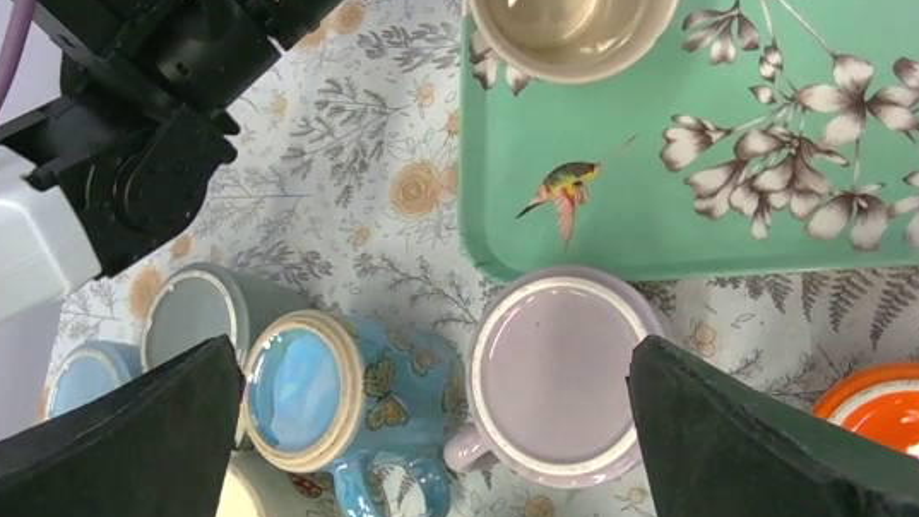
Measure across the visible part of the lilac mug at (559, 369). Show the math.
True span ≈ 10.1 cm
Edges: (536, 481), (582, 267)
Span in the image = √((582 − 536)² + (481 − 267)²) = 219 px
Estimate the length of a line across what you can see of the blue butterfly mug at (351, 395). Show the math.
True span ≈ 9.5 cm
Edges: (339, 502), (361, 318)
Span in the image = √((361 − 339)² + (502 − 318)²) = 185 px
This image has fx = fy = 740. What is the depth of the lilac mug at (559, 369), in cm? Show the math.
Distance from the camera = focal length × true span ÷ span in the image = 740 × 10.1 ÷ 219 = 34.1 cm
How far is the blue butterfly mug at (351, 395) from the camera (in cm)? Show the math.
Distance from the camera = focal length × true span ÷ span in the image = 740 × 9.5 ÷ 185 = 38.0 cm
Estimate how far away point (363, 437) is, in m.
0.374
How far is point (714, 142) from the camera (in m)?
0.402
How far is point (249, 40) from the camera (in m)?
0.338
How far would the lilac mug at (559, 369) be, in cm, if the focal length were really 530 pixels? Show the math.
Distance from the camera = focal length × true span ÷ span in the image = 530 × 10.1 ÷ 219 = 24.4 cm
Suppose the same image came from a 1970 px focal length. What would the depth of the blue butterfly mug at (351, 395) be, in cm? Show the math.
Distance from the camera = focal length × true span ÷ span in the image = 1970 × 9.5 ÷ 185 = 101.2 cm
